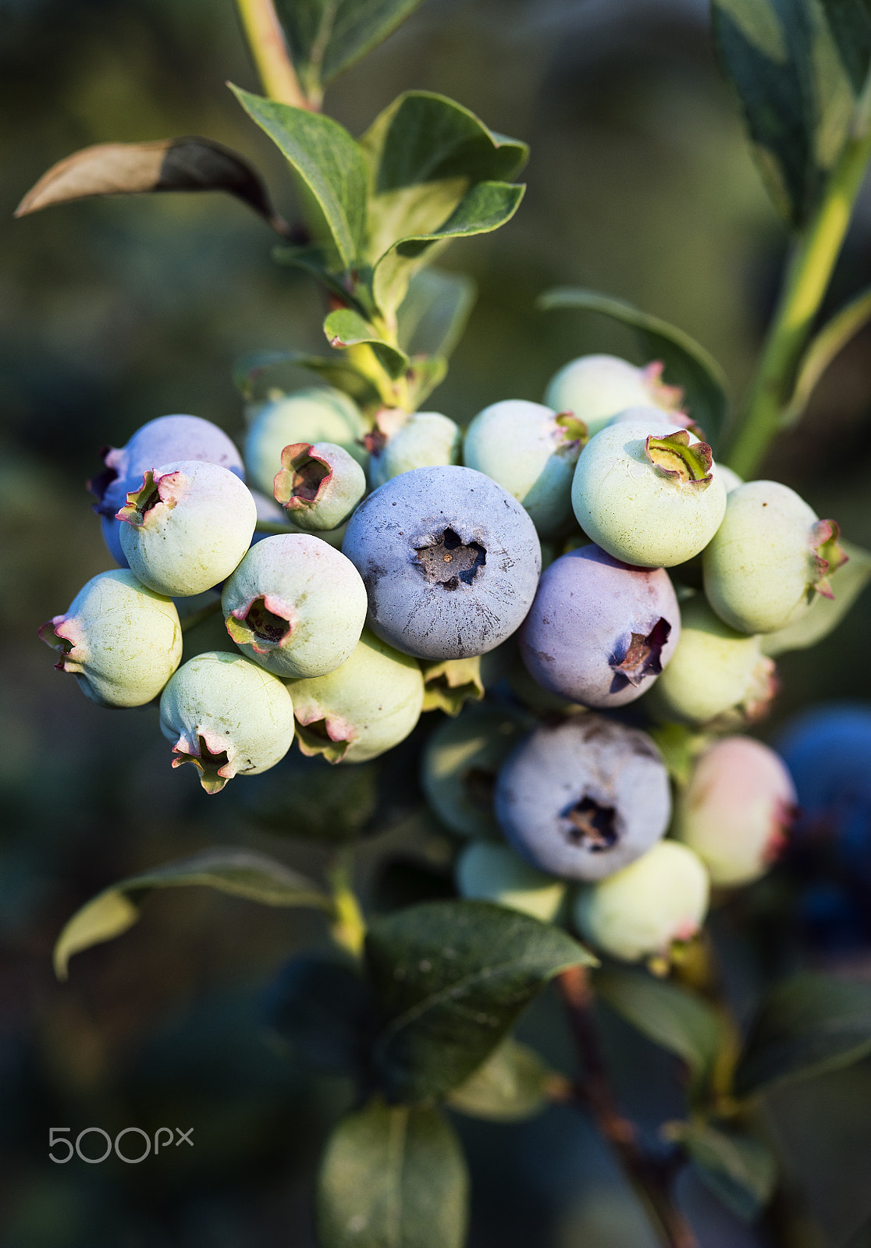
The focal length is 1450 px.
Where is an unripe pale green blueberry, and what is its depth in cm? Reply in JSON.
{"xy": [769, 558], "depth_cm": 11.9}
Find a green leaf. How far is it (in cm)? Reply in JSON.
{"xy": [183, 873], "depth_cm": 14.4}
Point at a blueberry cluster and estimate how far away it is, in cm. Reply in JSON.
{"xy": [478, 624], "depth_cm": 11.4}
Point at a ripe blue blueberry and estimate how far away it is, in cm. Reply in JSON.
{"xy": [444, 561], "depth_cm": 11.4}
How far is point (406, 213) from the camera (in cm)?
14.1
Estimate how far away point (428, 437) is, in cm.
12.3
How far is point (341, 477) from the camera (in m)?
0.118
